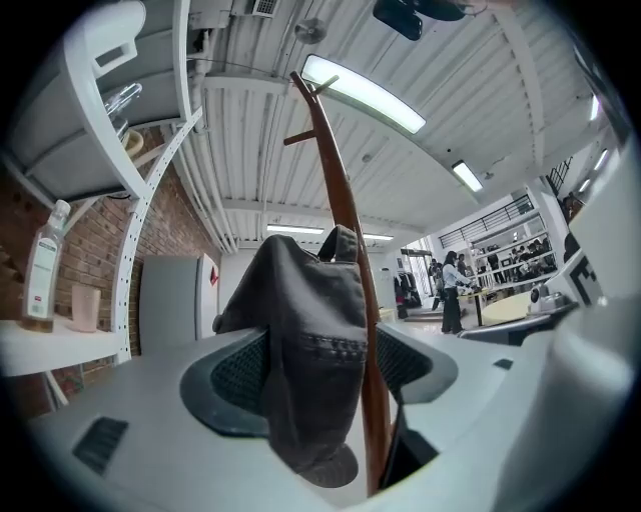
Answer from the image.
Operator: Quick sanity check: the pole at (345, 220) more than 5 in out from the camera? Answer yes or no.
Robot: yes
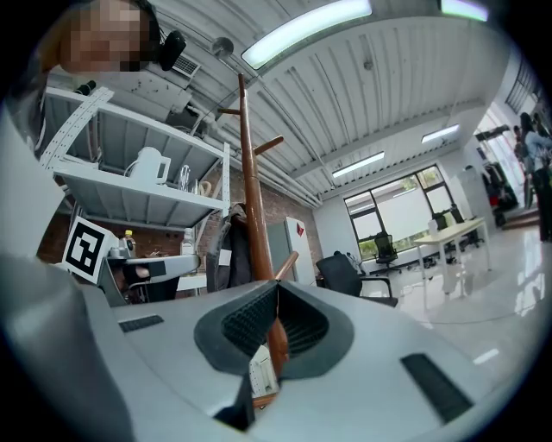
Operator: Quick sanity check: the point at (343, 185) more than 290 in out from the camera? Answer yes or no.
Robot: no
